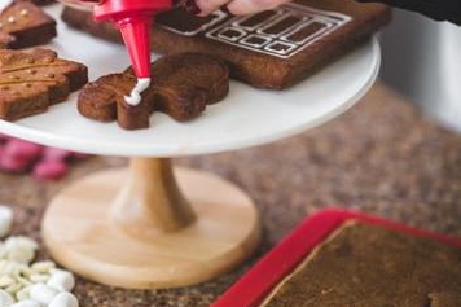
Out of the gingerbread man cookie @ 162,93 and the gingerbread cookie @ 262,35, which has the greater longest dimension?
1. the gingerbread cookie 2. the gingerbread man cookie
1
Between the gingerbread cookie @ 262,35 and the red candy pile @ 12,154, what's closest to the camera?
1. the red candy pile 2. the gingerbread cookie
2
